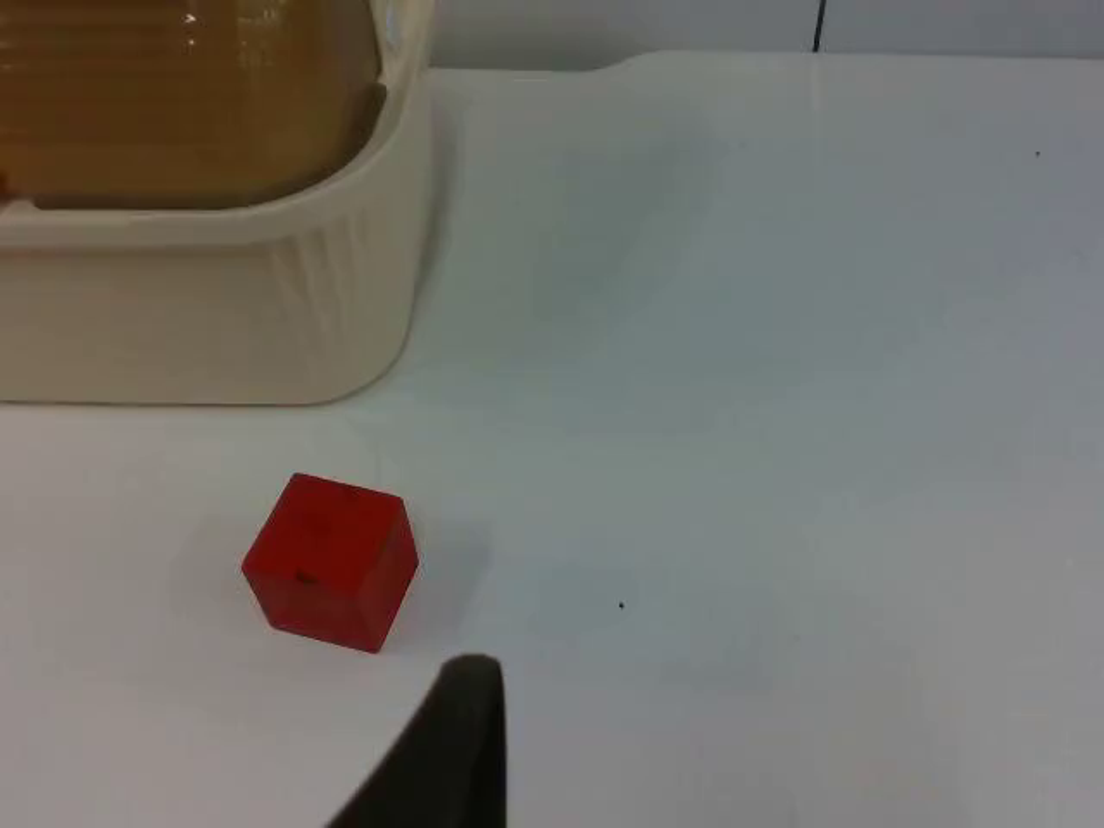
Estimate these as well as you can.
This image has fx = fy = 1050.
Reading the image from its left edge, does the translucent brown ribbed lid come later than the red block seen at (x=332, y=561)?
No.
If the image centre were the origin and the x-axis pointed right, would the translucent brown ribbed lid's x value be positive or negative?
Negative.
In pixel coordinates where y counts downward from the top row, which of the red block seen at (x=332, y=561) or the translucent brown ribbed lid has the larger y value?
The red block.
